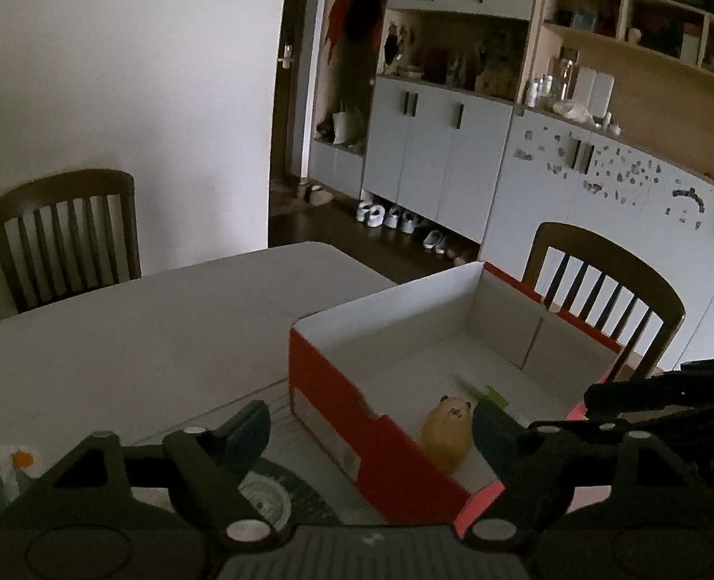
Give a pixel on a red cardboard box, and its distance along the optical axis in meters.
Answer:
[331, 387], 0.312 meters

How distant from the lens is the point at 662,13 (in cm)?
121.7

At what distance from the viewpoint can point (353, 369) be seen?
1.389ft

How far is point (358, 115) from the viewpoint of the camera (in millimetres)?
2856

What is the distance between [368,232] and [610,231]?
4.849 feet

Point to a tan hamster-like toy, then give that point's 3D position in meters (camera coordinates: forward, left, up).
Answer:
(445,429), at (0.335, -0.075, -0.118)

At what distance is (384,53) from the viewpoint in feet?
7.653

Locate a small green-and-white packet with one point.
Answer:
[491, 395]

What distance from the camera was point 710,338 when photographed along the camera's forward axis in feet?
4.365

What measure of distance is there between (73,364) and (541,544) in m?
0.497

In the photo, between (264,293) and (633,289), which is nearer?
(264,293)

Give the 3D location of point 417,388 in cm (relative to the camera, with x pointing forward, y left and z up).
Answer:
(43.5, -6.5, -10.5)

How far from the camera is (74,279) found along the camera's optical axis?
1.041 meters

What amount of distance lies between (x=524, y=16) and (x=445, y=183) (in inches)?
41.02

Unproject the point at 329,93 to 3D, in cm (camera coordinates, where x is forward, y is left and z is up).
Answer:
(292.5, 22.1, 149.2)

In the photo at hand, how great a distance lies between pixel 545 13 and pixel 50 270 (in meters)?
2.280

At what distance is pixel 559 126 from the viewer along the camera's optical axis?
5.451 ft

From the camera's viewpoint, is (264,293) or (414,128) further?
(414,128)

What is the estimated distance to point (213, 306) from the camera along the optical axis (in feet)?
1.739

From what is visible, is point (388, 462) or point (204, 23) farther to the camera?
point (204, 23)
